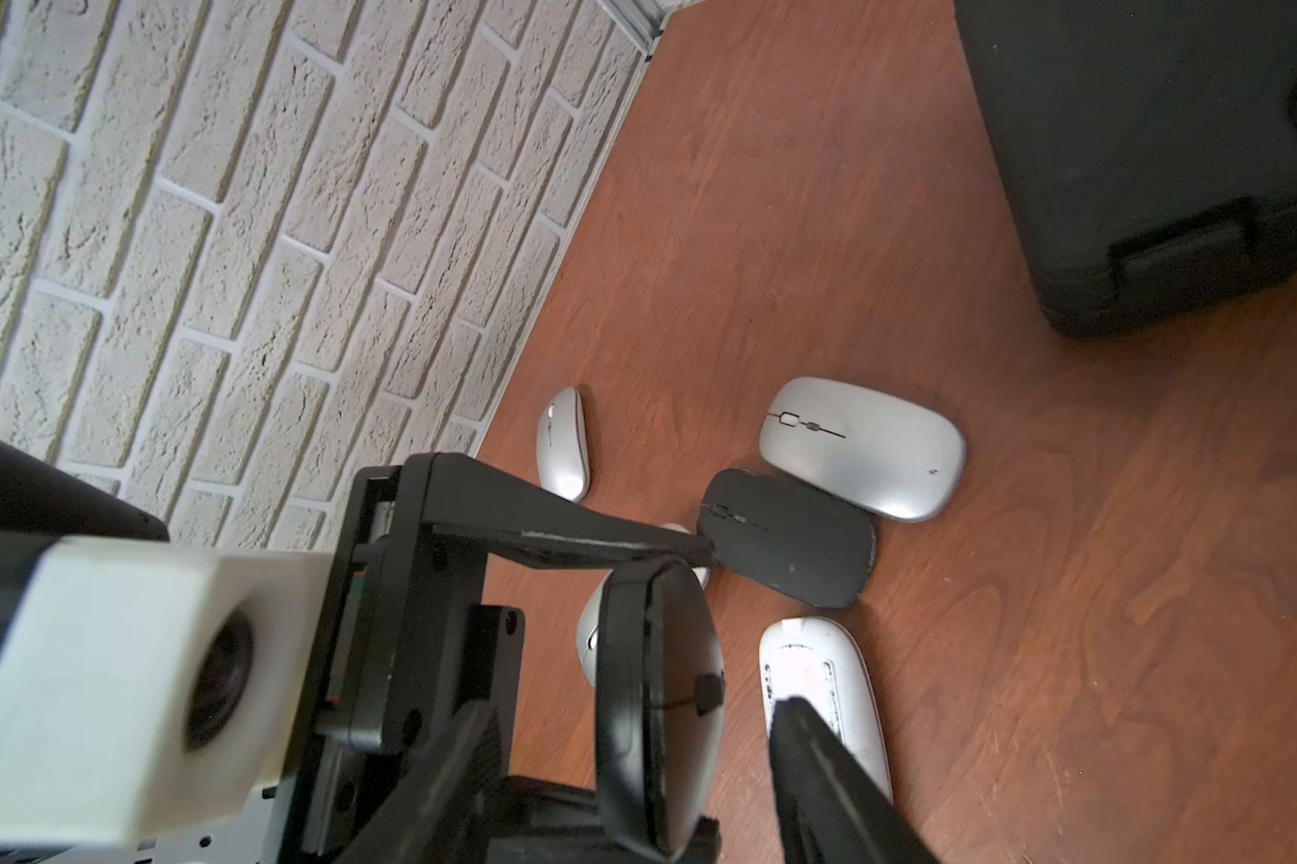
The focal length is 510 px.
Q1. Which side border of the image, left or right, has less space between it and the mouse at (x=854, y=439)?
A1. right

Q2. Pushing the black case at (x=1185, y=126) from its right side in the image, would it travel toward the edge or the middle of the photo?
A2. the middle

